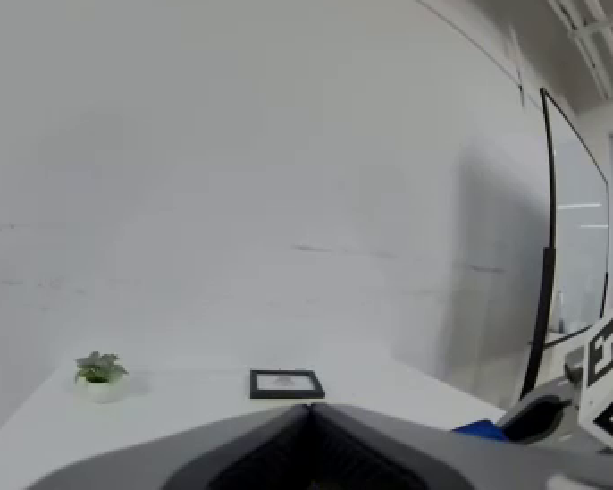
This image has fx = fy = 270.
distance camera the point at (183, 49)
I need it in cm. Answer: Depth: 54.3 cm.
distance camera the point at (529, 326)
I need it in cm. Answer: Depth: 120.8 cm.
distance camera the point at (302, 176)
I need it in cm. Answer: Depth: 66.2 cm.
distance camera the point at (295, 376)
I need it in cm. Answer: Depth: 57.4 cm.
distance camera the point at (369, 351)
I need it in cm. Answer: Depth: 74.3 cm.
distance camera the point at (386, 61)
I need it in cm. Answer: Depth: 78.1 cm.
